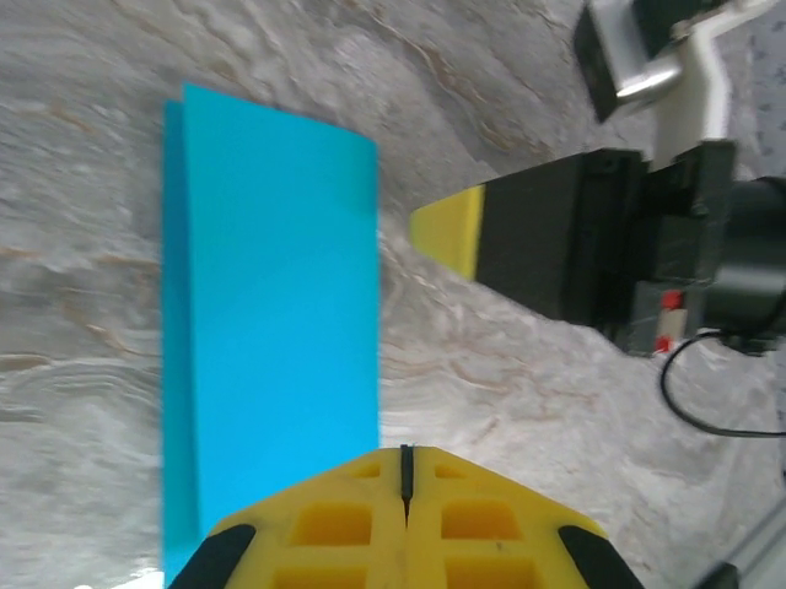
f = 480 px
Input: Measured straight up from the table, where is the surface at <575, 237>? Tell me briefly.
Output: Measured up from the table, the surface at <575, 237> is at 3.9 inches.
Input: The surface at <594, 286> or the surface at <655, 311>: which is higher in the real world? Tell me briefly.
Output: Of the surface at <594, 286> and the surface at <655, 311>, the surface at <655, 311> is higher.
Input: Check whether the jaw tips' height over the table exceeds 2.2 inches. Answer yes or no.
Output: Yes.
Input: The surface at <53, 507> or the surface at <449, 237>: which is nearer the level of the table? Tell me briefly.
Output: Of the surface at <53, 507> and the surface at <449, 237>, the surface at <53, 507> is lower.
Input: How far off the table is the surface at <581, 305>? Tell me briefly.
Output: Measured up from the table, the surface at <581, 305> is at 3.8 inches.
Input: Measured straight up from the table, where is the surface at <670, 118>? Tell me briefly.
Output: Relative to the table, the height of the surface at <670, 118> is 4.6 inches.
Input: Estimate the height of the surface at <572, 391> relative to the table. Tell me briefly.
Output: Relative to the table, the height of the surface at <572, 391> is 0.0 inches.
